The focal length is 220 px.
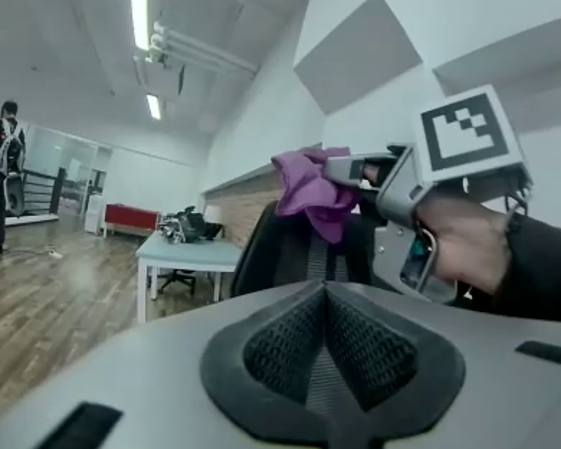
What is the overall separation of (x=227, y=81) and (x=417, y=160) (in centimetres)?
374.0

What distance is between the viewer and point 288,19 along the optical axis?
166.9 centimetres

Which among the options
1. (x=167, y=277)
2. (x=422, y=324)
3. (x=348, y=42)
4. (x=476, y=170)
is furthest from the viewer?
(x=167, y=277)

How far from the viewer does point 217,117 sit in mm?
4159

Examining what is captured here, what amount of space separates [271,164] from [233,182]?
3.892 ft

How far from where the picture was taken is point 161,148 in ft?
14.815

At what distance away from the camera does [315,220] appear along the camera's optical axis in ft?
0.840

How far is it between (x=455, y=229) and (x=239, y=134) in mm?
2547

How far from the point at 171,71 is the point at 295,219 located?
140.25 inches

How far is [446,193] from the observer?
13.3 centimetres

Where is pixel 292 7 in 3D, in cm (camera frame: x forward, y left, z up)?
(151.4, -1.8, 214.1)

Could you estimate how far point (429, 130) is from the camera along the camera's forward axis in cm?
12.2

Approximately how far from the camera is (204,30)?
6.805 ft

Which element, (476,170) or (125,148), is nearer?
(476,170)

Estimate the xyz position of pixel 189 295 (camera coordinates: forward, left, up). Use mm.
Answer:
(2611, 1089, -865)

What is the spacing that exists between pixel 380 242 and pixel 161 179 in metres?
5.300

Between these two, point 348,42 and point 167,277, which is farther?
point 167,277

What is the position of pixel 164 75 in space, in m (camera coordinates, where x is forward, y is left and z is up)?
(2.691, 1.869, 2.116)

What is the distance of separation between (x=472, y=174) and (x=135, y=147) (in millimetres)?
5604

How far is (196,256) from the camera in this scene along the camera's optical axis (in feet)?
4.850

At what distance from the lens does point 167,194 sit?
4.706 meters

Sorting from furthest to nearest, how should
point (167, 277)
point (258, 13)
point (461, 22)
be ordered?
1. point (167, 277)
2. point (258, 13)
3. point (461, 22)

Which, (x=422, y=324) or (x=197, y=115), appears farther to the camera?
(x=197, y=115)
